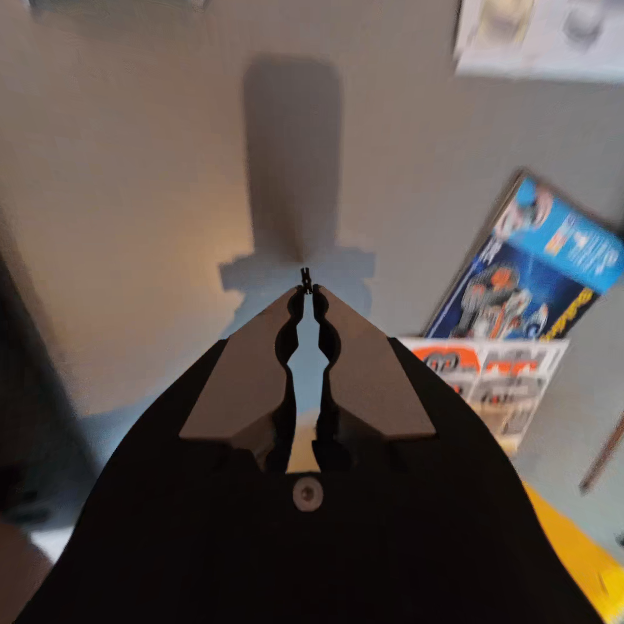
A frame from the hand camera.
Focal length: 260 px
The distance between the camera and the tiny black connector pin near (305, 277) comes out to 6 inches.
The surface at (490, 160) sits 6 inches from the camera.
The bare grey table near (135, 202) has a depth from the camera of 5 inches.
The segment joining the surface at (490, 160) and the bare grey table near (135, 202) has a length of 8 inches.
